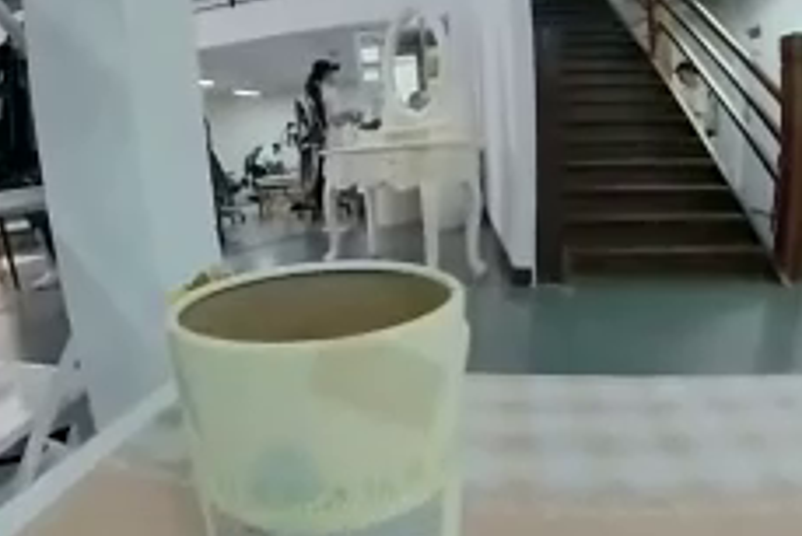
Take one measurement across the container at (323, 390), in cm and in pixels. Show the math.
Real size ≈ 14.7 cm
Edges: (179, 393), (459, 410)
Size in the image = √((459 − 179)² + (410 − 393)²) = 281 px
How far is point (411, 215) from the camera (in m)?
4.016
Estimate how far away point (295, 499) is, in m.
0.253
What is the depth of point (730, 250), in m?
2.518
